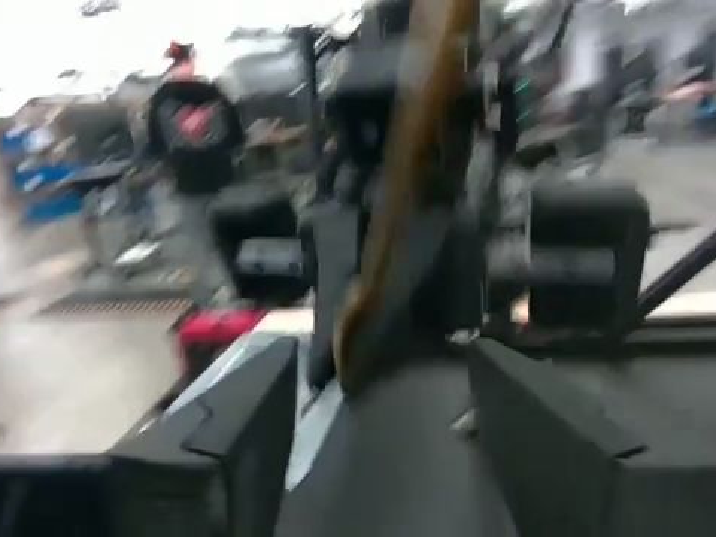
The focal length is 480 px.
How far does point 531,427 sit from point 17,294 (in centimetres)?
491.2

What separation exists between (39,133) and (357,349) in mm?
5443

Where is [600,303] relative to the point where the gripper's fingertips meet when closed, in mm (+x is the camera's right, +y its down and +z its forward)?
(85, -7, 75)

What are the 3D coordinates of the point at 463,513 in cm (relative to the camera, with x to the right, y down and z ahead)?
(9.0, 21.1, 41.4)

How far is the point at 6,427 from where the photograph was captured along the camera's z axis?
6.962ft

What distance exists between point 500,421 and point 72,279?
16.102 ft

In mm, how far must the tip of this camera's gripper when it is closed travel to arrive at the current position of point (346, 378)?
38

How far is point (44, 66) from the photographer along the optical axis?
4.406 meters

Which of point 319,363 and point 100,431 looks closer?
point 319,363

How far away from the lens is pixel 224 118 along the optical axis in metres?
2.580

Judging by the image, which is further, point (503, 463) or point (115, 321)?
point (115, 321)

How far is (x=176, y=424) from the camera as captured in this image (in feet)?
0.217

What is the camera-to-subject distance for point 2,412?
2.252m

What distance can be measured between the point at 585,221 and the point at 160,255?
4.655 metres

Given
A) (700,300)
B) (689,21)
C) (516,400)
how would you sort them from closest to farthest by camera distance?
(516,400), (700,300), (689,21)

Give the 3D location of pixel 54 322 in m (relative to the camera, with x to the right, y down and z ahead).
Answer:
(-2.133, 0.382, 3.290)

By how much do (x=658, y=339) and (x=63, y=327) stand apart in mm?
3547

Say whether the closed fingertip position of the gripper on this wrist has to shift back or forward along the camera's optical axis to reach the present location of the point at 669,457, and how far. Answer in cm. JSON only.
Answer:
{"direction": "back", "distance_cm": 5.1}

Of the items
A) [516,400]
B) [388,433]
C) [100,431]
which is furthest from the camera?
[100,431]

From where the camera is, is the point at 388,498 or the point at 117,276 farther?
the point at 117,276

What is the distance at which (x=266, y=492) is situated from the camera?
79 millimetres

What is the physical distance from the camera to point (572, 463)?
6.6cm

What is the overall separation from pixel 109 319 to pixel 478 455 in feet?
10.886

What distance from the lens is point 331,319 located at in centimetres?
15.6

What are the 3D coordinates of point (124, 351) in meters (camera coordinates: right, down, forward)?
(-1.364, 0.483, 2.756)

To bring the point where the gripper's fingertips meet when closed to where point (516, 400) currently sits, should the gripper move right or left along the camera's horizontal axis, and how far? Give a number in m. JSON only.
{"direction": "right", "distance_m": 0.020}

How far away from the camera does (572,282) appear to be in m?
0.187
